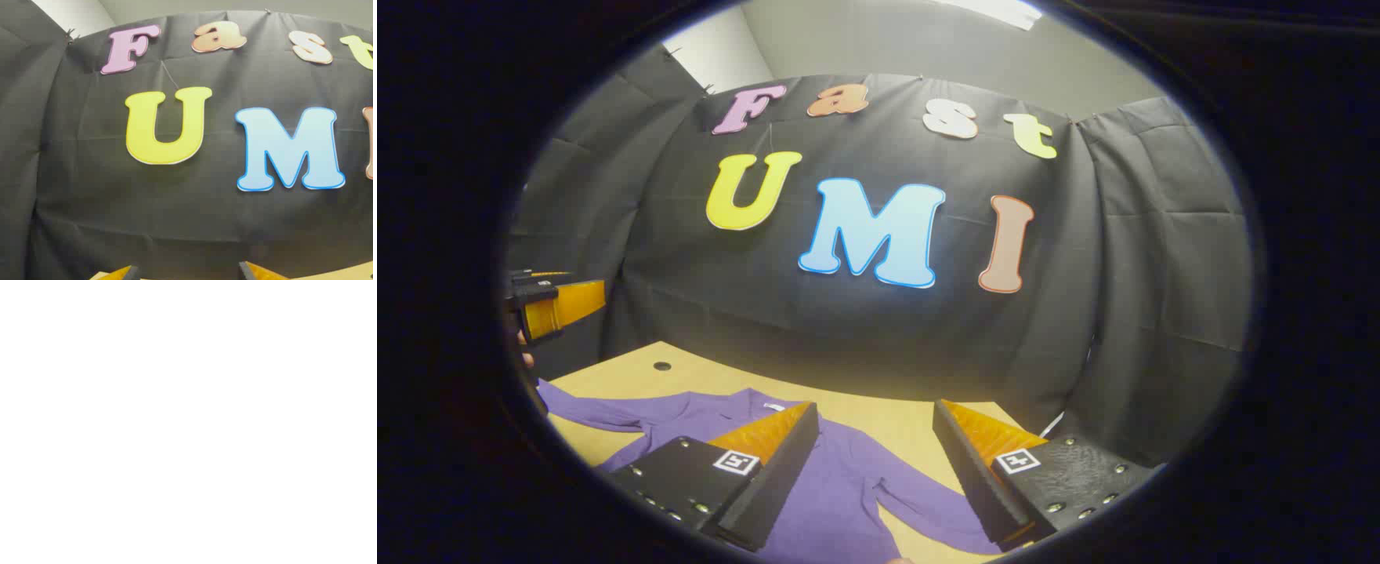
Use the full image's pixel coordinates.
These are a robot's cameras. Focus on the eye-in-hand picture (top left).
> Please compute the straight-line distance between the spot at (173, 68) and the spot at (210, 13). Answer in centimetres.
Straight line: 56.9cm.
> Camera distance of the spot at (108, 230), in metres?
Approximately 0.757m.
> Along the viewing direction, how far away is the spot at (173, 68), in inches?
That's 38.3in.
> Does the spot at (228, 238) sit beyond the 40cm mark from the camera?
yes
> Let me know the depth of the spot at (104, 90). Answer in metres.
About 1.007m from the camera.
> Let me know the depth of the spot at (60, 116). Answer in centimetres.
I'd estimate 100.8cm.
